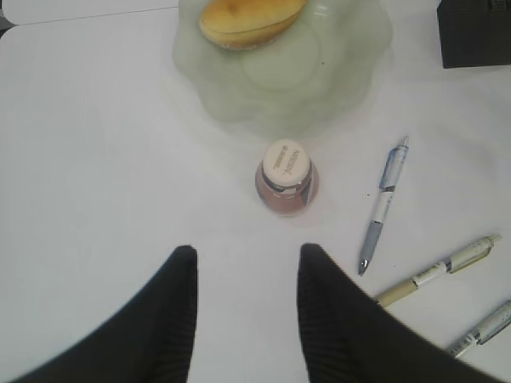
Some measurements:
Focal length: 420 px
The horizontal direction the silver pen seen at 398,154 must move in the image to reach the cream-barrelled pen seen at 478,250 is right.
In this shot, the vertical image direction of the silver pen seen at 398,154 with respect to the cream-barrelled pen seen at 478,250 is up.
